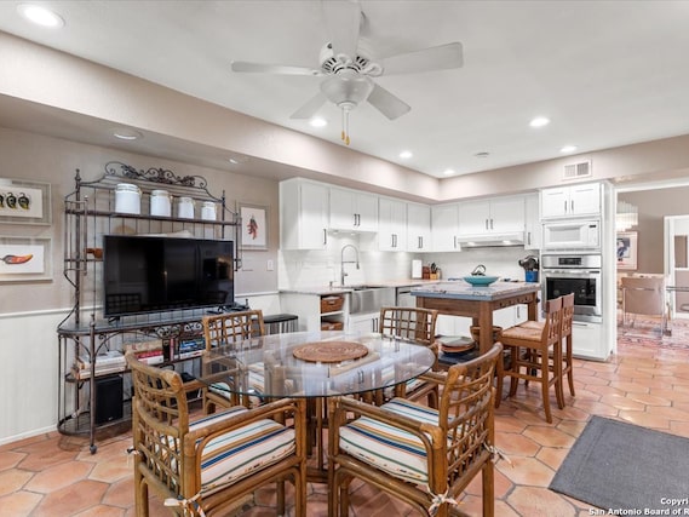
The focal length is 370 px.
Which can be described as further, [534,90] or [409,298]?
[409,298]

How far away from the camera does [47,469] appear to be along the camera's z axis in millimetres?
2278

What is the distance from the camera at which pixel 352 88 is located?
6.65ft

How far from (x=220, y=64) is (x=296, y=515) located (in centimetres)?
258

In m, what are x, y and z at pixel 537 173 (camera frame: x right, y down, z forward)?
(2.48, -1.10, 4.78)

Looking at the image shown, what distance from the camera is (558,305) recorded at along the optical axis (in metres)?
3.04

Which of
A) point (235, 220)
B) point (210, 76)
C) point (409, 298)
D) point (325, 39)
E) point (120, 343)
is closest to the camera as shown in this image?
point (325, 39)

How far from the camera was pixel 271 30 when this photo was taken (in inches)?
81.3

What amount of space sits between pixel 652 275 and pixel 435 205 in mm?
4624

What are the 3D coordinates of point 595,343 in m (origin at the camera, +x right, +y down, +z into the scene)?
(3.02, 1.02, 4.48)

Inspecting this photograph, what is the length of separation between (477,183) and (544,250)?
1.30 metres

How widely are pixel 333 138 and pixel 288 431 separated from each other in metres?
3.04

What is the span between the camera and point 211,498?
136 centimetres

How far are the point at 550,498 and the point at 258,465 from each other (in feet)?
5.15

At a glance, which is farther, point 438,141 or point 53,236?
point 438,141

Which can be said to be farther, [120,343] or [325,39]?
[120,343]

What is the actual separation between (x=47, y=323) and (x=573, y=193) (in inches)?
218

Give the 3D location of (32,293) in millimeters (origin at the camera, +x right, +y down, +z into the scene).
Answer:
(-2307, 258, 2703)

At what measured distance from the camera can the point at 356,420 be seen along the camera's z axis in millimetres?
1726

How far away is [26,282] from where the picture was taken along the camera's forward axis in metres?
2.67

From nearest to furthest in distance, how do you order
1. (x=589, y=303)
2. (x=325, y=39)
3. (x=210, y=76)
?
(x=325, y=39) → (x=210, y=76) → (x=589, y=303)

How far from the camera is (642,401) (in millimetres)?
3218

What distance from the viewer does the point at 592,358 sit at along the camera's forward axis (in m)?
4.50
